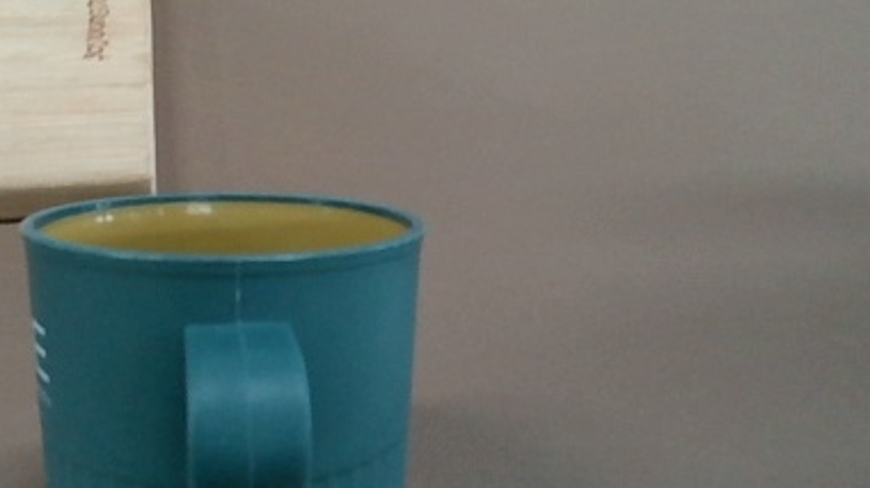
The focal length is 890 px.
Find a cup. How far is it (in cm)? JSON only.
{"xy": [223, 335], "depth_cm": 13.8}
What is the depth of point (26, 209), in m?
0.327
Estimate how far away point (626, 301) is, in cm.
31.2
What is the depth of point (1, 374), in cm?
27.7
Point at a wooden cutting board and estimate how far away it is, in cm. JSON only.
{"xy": [40, 115], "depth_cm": 35.1}
